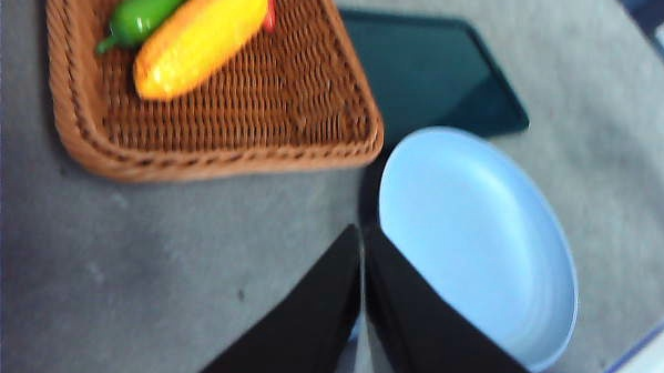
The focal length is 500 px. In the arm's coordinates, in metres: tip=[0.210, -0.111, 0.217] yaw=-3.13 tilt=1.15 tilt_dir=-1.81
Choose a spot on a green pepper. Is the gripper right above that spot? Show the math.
Green pepper: at (136, 18)
Where the gripper would land: below the picture
Error right in the picture ≈ -0.086 m
Error up in the picture ≈ 0.207 m
Picture right, in the arm's axes = (cos(yaw), sin(yaw)) = (cos(-3.13), sin(-3.13)) = (-1.000, -0.012)
Picture up, in the arm's axes = (-sin(yaw), cos(yaw)) = (0.012, -1.000)
Move = error right · picture right + error up · picture up = -0.086 · (-1.000, -0.012) + 0.207 · (0.012, -1.000) = (0.088, -0.206) m
Goal = tip + move = (0.210, -0.111) + (0.088, -0.206) = (0.298, -0.317) m
Length of the move = √(0.088² + (-0.206)²) = 0.224 m
Lined up (within 0.02 m)? 0.224 ≥ 0.02, so no
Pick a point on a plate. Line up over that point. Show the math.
Plate: at (469, 220)
Where the gripper would land: below the picture
Error right in the picture ≈ 0.214 m
Error up in the picture ≈ 0.166 m
Picture right, in the arm's axes = (cos(yaw), sin(yaw)) = (cos(-3.13), sin(-3.13)) = (-1.000, -0.012)
Picture up, in the arm's axes = (-sin(yaw), cos(yaw)) = (0.012, -1.000)
Move = error right · picture right + error up · picture up = 0.214 · (-1.000, -0.012) + 0.166 · (0.012, -1.000) = (-0.212, -0.169) m
Goal = tip + move = (0.210, -0.111) + (-0.212, -0.169) = (-0.002, -0.280) m
Length of the move = √((-0.212)² + (-0.169)²) = 0.271 m
Lined up already (within 0.02 m)? 0.271 ≥ 0.02, so no
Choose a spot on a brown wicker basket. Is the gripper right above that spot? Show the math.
Brown wicker basket: at (292, 104)
Where the gripper would land: below the picture
Error right in the picture ≈ 0.034 m
Error up in the picture ≈ 0.210 m
Picture right, in the arm's axes = (cos(yaw), sin(yaw)) = (cos(-3.13), sin(-3.13)) = (-1.000, -0.012)
Picture up, in the arm's axes = (-sin(yaw), cos(yaw)) = (0.012, -1.000)
Move = error right · picture right + error up · picture up = 0.034 · (-1.000, -0.012) + 0.210 · (0.012, -1.000) = (-0.031, -0.210) m
Goal = tip + move = (0.210, -0.111) + (-0.031, -0.210) = (0.179, -0.321) m
Length of the move = √((-0.031)² + (-0.210)²) = 0.212 m
Lined up (within 0.02 m)? 0.212 ≥ 0.02, so no
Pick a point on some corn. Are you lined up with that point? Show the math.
Corn: at (215, 23)
Where the gripper would land: below the picture
Error right in the picture ≈ -0.040 m
Error up in the picture ≈ 0.212 m
Picture right, in the arm's axes = (cos(yaw), sin(yaw)) = (cos(-3.13), sin(-3.13)) = (-1.000, -0.012)
Picture up, in the arm's axes = (-sin(yaw), cos(yaw)) = (0.012, -1.000)
Move = error right · picture right + error up · picture up = -0.040 · (-1.000, -0.012) + 0.212 · (0.012, -1.000) = (0.043, -0.212) m
Goal = tip + move = (0.210, -0.111) + (0.043, -0.212) = (0.253, -0.323) m
Length of the move = √(0.043² + (-0.212)²) = 0.216 m
Lined up (within 0.02 m)? 0.216 ≥ 0.02, so no
